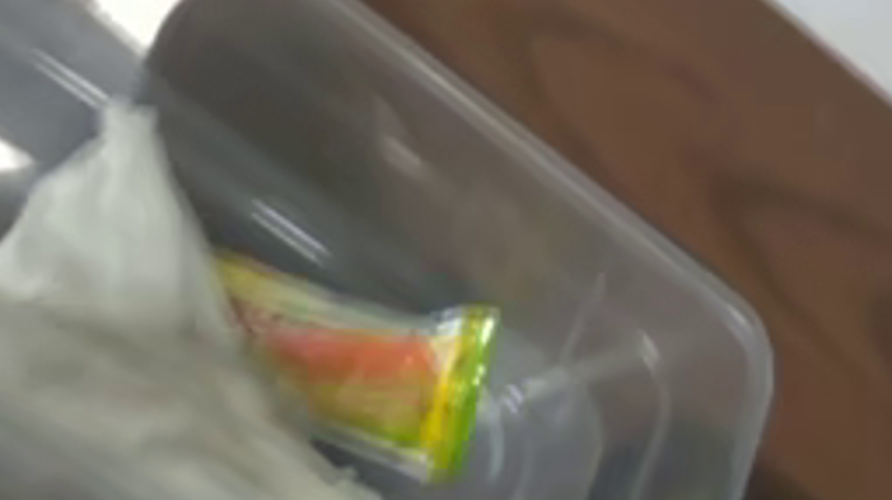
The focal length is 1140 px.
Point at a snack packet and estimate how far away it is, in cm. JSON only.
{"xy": [362, 379], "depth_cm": 34.4}
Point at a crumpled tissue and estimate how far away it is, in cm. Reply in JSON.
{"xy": [134, 361], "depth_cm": 29.3}
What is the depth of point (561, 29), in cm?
44.3
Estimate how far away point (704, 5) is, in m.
0.48
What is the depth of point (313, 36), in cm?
29.6
